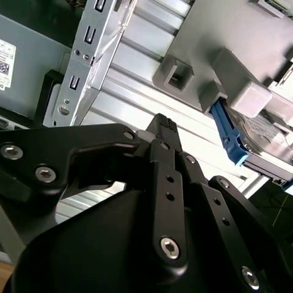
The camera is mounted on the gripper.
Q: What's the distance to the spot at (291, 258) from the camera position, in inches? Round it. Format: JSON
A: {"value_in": 3}
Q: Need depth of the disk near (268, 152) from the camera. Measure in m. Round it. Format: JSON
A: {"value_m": 0.24}
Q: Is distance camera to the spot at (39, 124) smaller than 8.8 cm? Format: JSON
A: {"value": false}
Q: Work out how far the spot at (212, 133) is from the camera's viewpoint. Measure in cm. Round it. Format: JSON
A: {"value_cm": 40}
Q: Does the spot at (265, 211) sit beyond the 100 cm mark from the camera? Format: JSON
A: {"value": true}
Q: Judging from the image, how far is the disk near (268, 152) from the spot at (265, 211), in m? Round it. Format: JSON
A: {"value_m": 1.62}
